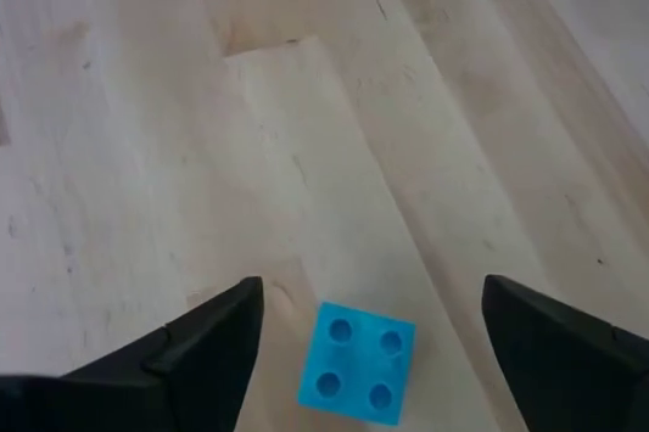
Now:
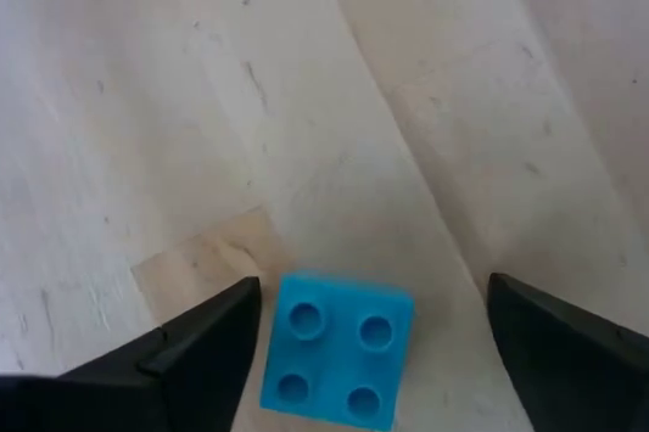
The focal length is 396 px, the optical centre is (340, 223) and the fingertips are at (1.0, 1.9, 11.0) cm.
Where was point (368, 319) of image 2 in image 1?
[385, 333]
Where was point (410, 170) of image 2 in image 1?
[407, 240]
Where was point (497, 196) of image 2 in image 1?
[467, 263]
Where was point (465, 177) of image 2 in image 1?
[446, 247]
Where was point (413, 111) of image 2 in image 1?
[410, 200]
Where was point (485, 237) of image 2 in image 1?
[459, 292]
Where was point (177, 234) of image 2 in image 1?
[225, 272]
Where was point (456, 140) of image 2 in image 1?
[439, 221]
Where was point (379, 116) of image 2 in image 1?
[386, 202]
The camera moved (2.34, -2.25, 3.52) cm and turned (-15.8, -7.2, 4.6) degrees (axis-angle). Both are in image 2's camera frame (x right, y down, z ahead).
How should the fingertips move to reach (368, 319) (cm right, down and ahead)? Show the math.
Same point in image 1: (385, 333)
Lens distortion: small
Corrected for the turn = (385, 333) rotated by (15.8, 7.2, -4.6) degrees = (438, 216)
Disparity in y = 216 - 319 = -103 px
Pixels from centre = 216 - 223 = -7 px
Depth = (focal length * move down - pixels from centre * move ahead) / disparity = (396 * (-2.25) - (-7) * 3.52) / (-103) = (-891 - (-24.64)) / (-103) = -866.36 / (-103) = 8.4 cm
Right of the camera = (x - centre x) * depth / focal length = (368 - 340) * 8.4 / 396 = 0.6 cm
Down from the camera = (y - centre y) * depth / focal length = (319 - 223) * 8.4 / 396 = 2.0 cm
Offset = (right, down, depth) - fingertips = (0.6, 2.0, 8.4) - (1.0, 1.9, 11.0) = (-0.4, 0.1, -2.6) cm
Would closing now pinch that exact spot? yes
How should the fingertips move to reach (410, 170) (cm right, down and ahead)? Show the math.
Same point in image 1: (407, 240)
Lens distortion: small
Corrected for the turn = (407, 240) rotated by (15.8, 7.2, -4.6) degrees = (459, 120)
Disparity in y = 120 - 170 = -50 px
Pixels from centre = 120 - 223 = -103 px
Depth = (focal length * move down - pixels from centre * move ahead) / disparity = (396 * (-2.25) - (-103) * 3.52) / (-50) = (-891 - (-362.56)) / (-50) = -528.44 / (-50) = 10.6 cm
Right of the camera = (x - centre x) * depth / focal length = (410 - 340) * 10.6 / 396 = 1.9 cm
Down from the camera = (y - centre y) * depth / focal length = (170 - 223) * 10.6 / 396 = -1.4 cm
Offset = (right, down, depth) - fingertips = (1.9, -1.4, 10.6) - (1.0, 1.9, 11.0) = (0.9, -3.3, -0.4) cm
Would closing now pinch that exact spot? no
